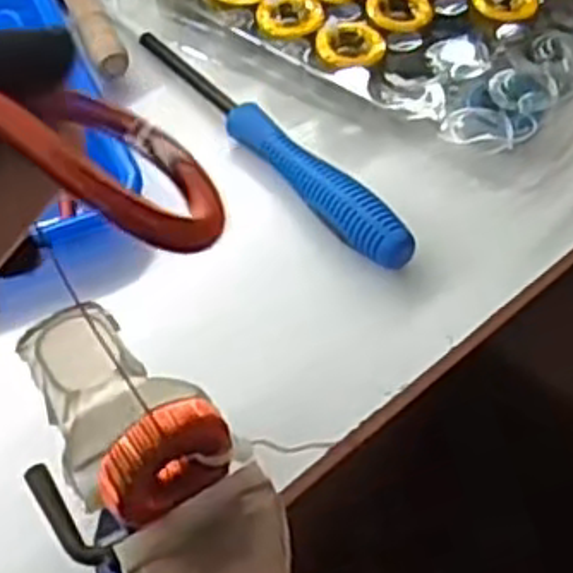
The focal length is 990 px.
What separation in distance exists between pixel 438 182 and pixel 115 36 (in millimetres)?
214

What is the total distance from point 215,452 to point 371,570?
25.76 inches

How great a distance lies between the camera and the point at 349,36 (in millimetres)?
563

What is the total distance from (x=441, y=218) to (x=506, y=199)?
3.8 centimetres

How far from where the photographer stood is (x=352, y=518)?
93.4 cm

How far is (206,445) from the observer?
329 mm

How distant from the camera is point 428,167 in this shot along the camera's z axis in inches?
21.73

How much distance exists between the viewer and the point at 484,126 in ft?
1.745

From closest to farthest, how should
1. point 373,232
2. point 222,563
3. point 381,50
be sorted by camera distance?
point 222,563
point 373,232
point 381,50

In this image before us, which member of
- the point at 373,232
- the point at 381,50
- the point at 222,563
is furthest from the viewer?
the point at 381,50

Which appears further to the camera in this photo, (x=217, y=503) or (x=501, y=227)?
(x=501, y=227)

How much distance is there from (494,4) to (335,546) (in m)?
0.550

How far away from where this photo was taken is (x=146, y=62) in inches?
23.81

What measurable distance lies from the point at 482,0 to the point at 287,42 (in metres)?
0.124

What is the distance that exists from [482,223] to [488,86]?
0.285ft

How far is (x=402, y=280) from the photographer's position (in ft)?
1.668

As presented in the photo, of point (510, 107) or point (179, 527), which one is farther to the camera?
point (510, 107)

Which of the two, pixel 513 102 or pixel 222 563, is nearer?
pixel 222 563

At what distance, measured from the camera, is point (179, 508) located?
331mm

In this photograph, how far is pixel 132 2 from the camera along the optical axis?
62.4 centimetres

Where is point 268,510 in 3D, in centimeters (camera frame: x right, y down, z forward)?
(-0.6, 7.3, 33.2)

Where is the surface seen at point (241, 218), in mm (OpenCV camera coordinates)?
(-26, -39, 560)

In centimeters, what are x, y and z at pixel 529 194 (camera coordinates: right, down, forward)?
(13.2, -5.0, 53.0)
